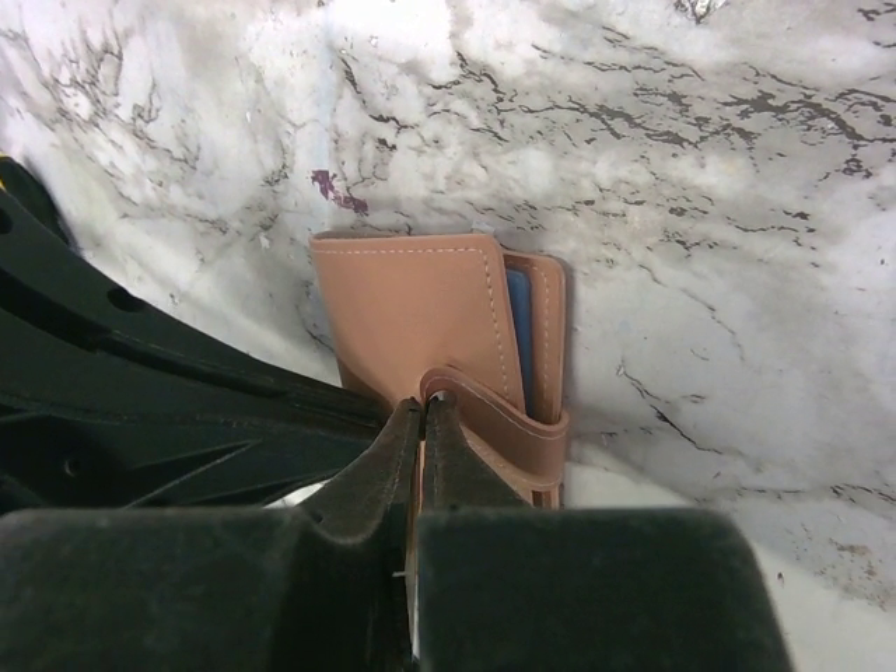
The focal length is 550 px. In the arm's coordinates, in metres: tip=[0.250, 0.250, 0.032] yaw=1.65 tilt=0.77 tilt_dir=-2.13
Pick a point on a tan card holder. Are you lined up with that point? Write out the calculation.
Tan card holder: pixel (417, 304)
Spot straight below the gripper: (478, 379)
Gap right in the image: about -0.007 m
Gap up in the image: about 0.028 m
Image right, in the arm's axes = (cos(yaw), sin(yaw)) = (cos(1.65), sin(1.65)) = (-0.079, 0.997)
Image up, in the arm's axes = (-sin(yaw), cos(yaw)) = (-0.997, -0.079)
Move = gap right * image right + gap up * image up = -0.007 * (-0.079, 0.997) + 0.028 * (-0.997, -0.079) = (-0.027, -0.009) m
New position = tip + move = (0.250, 0.250) + (-0.027, -0.009) = (0.223, 0.241) m
Length of the move = sqrt((-0.027)^2 + (-0.009)^2) = 0.028 m
Lined up (within 0.02 m)? 0.028 >= 0.02, so no
